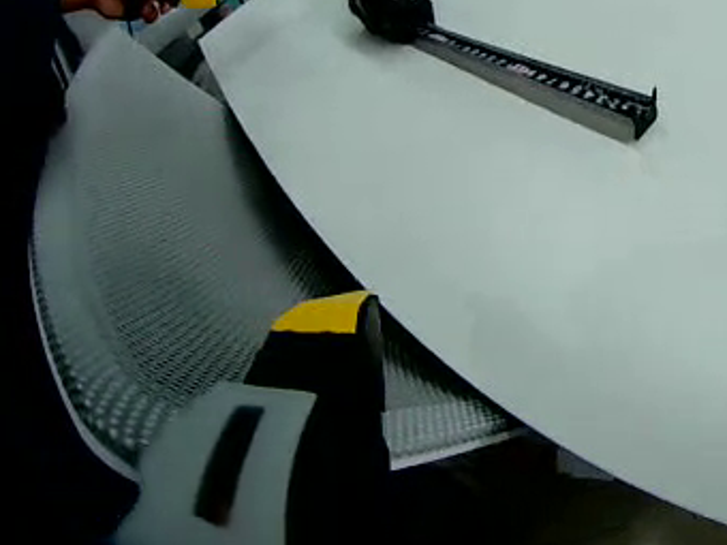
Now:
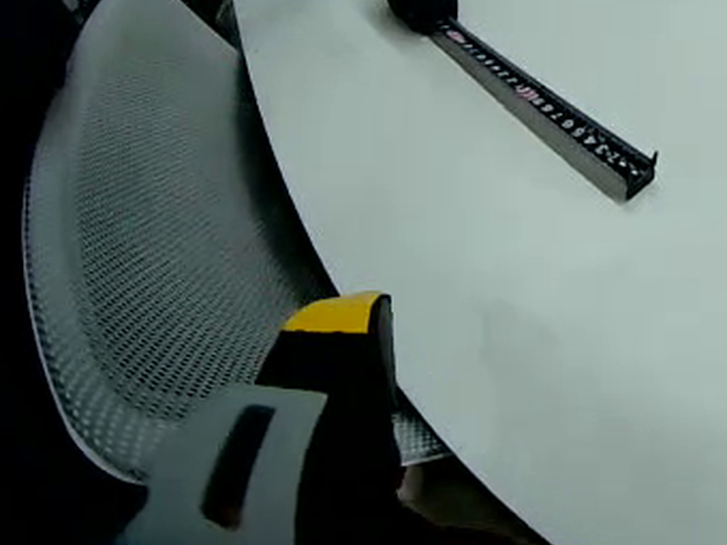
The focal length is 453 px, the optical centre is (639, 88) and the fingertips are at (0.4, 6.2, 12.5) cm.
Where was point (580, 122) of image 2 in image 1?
[575, 82]
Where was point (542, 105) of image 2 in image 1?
[535, 76]
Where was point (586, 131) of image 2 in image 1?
[583, 87]
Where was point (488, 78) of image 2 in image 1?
[476, 65]
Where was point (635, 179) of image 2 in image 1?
[641, 117]
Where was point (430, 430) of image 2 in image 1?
[492, 406]
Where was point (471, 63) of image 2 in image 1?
[456, 57]
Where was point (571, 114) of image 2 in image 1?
[566, 76]
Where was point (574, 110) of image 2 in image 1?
[567, 72]
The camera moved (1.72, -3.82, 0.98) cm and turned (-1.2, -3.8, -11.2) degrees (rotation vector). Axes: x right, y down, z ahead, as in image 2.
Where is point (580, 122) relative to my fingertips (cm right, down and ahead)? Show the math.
Match in image 1: (575, 82)
Lens distortion: small
Without the rotation = (575, 82) rotated by (1.2, 3.8, 11.2) degrees = (608, 63)
Parallax in y = 63 - 122 = -59 px
Pixels from centre = 63 - 88 = -25 px
Depth = (focal length * move down - pixels from centre * move ahead) / parallax = (453 * (-3.82) - (-25) * 0.98) / (-59) = (-1730.46 - (-24.5)) / (-59) = -1705.96 / (-59) = 28.9 cm
Right of the camera = (x - centre x) * depth / focal length = (580 - 639) * 28.9 / 453 = -3.8 cm
Down from the camera = (y - centre y) * depth / focal length = (122 - 88) * 28.9 / 453 = 2.2 cm
Offset = (right, down, depth) - fingertips = (-3.8, 2.2, 28.9) - (0.4, 6.2, 12.5) = (-4.2, -4.0, 16.4) cm
If I closed now, would that point be between the fingertips? no
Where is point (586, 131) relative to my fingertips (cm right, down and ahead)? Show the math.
Match in image 1: (583, 87)
Lens distortion: small
Without the rotation = (583, 87) rotated by (1.2, 3.8, 11.2) degrees = (615, 70)
Parallax in y = 70 - 131 = -61 px
Pixels from centre = 70 - 88 = -18 px
Depth = (focal length * move down - pixels from centre * move ahead) / parallax = (453 * (-3.82) - (-18) * 0.98) / (-61) = (-1730.46 - (-17.64)) / (-61) = -1712.82 / (-61) = 28.1 cm
Right of the camera = (x - centre x) * depth / focal length = (586 - 639) * 28.1 / 453 = -3.3 cm
Down from the camera = (y - centre y) * depth / focal length = (131 - 88) * 28.1 / 453 = 2.7 cm
Offset = (right, down, depth) - fingertips = (-3.3, 2.7, 28.1) - (0.4, 6.2, 12.5) = (-3.7, -3.5, 15.6) cm
If I closed now, would that point be between the fingertips? no
